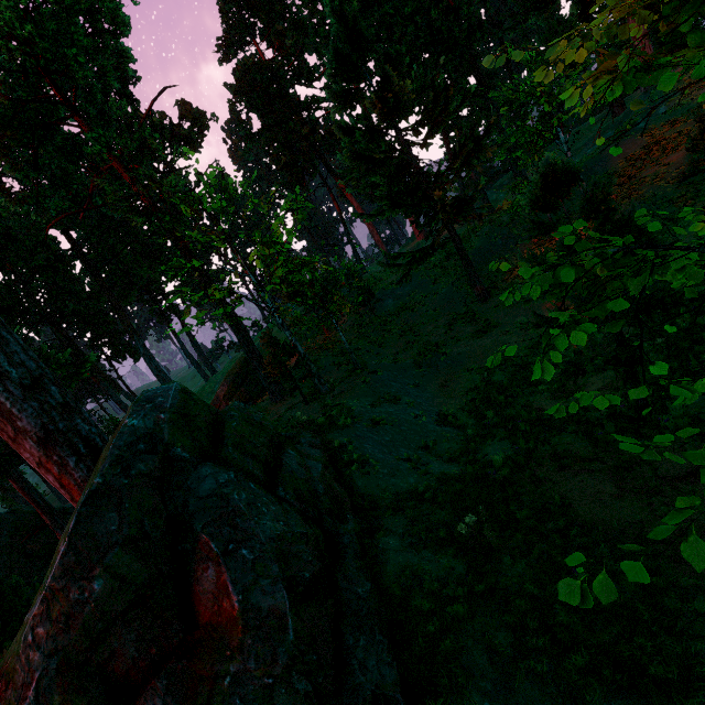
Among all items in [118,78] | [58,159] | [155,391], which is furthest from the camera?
[118,78]

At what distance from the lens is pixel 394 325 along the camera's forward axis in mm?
27094

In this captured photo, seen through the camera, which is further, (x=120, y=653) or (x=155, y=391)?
(x=155, y=391)

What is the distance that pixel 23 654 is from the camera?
164 inches

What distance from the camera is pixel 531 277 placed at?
3090mm

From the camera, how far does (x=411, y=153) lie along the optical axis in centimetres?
1934

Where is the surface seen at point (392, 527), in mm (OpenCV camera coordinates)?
(826, 3585, 7238)

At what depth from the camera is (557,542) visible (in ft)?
19.3

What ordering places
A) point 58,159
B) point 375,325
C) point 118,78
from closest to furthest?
point 58,159 < point 375,325 < point 118,78

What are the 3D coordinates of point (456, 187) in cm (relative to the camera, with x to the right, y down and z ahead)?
(452, -715, 1531)

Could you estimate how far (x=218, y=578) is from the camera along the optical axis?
467cm

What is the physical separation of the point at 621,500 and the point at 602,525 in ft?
2.37

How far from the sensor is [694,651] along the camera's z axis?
415 cm

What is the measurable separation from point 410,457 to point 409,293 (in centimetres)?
2069

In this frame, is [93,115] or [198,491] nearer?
[198,491]

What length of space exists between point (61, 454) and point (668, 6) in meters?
11.7

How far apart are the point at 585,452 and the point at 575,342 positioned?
625 cm

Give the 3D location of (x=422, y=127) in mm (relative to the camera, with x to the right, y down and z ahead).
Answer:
(3677, -11843, 18531)

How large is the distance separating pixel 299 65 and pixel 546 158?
39231 millimetres

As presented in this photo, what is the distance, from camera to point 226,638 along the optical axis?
4207 millimetres

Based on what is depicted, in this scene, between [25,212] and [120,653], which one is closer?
[120,653]

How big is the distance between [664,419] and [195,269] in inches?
766

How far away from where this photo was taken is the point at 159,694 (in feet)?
13.4
